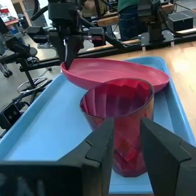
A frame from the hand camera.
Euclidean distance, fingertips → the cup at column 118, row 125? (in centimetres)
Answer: 7.3
